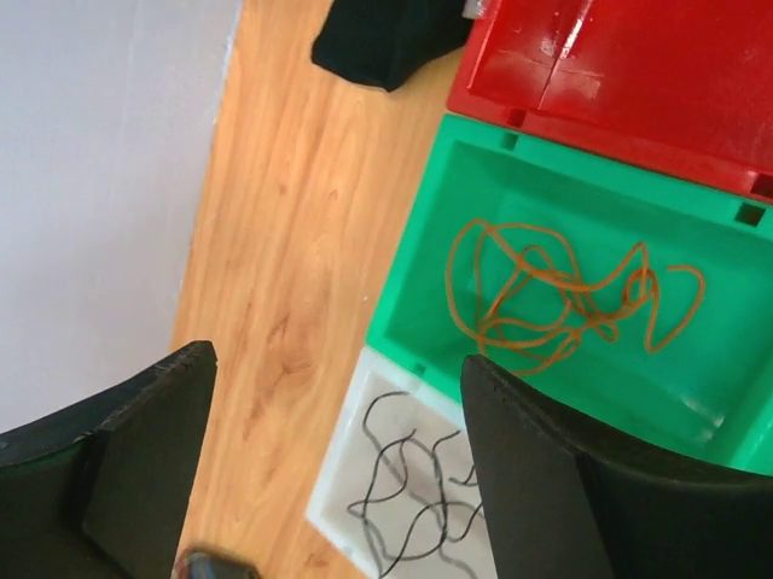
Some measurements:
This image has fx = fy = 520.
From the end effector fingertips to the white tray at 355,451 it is 16.6 cm.
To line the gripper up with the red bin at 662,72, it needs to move 15.0 cm to the right.
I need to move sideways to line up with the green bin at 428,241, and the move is 4.2 cm to the right.
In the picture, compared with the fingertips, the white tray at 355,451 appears lower.
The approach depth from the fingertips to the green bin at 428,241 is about 10.2 cm.
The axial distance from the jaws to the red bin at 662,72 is 15.7 cm.
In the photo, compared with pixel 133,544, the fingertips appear higher.
